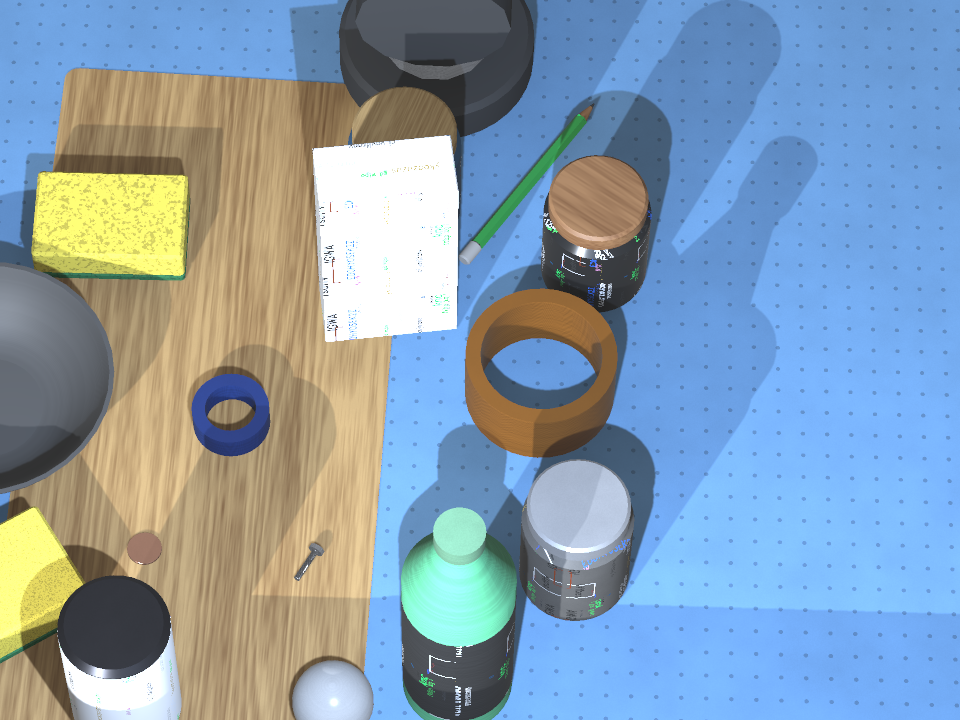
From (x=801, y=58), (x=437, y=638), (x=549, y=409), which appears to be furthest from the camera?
(x=801, y=58)

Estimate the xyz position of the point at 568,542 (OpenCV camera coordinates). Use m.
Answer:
(0.053, 0.108, 2.375)

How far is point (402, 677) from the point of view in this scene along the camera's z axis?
2441mm

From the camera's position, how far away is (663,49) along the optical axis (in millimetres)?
2657

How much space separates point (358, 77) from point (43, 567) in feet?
1.31

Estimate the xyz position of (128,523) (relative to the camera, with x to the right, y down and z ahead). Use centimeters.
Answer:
(-21.8, 10.2, 248.7)

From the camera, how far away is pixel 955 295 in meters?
2.57

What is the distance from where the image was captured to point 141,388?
99.68 inches

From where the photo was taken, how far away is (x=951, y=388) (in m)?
2.54

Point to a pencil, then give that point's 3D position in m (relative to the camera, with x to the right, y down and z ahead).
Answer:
(524, 187), at (0.029, -0.112, 2.596)

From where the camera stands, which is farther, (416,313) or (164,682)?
(416,313)

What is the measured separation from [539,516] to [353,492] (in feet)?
0.54

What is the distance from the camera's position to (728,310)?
2.56m

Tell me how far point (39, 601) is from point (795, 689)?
462 millimetres

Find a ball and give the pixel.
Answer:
(333, 693)

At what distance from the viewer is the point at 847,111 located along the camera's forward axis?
2.64 metres

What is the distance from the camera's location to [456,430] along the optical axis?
2521 millimetres

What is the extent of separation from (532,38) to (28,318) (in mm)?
379

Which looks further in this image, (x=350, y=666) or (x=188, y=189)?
(x=188, y=189)
